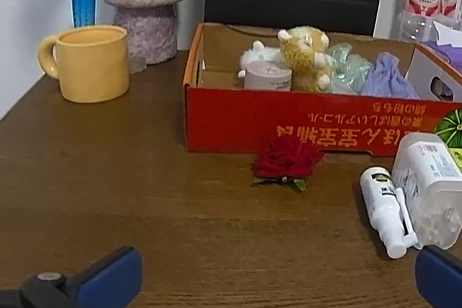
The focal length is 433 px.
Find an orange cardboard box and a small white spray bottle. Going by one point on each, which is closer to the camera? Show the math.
Orange cardboard box: pixel (336, 129), depth ≈ 42.5 cm
Small white spray bottle: pixel (386, 211), depth ≈ 32.6 cm
Comparison: 32.6 < 42.5
Answer: small white spray bottle
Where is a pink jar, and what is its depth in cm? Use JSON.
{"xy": [267, 75], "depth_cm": 48.7}
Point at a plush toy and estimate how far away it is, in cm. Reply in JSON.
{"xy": [304, 51], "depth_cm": 48.0}
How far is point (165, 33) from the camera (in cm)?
62.9
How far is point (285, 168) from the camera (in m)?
0.38
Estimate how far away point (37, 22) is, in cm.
67.8
